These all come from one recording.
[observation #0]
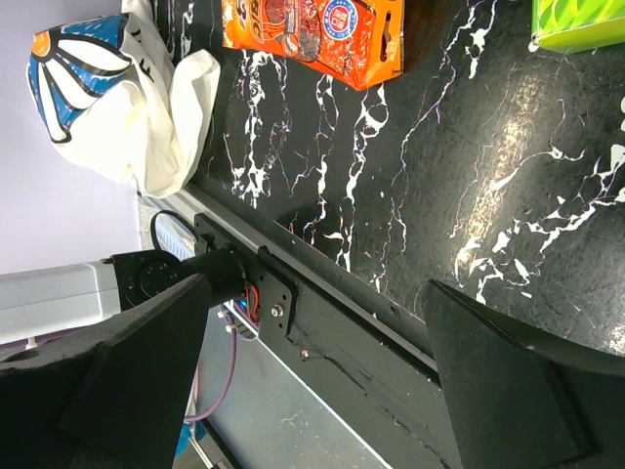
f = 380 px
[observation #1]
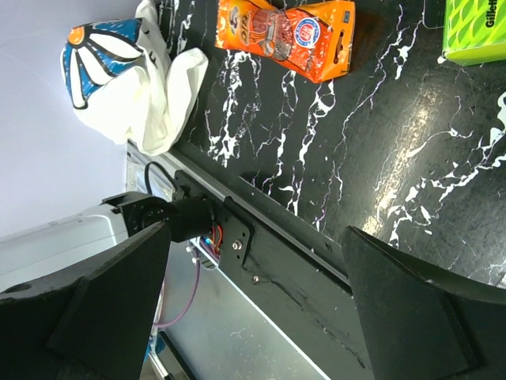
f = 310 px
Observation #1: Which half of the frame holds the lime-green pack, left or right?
Right.
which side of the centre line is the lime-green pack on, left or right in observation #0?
Right.
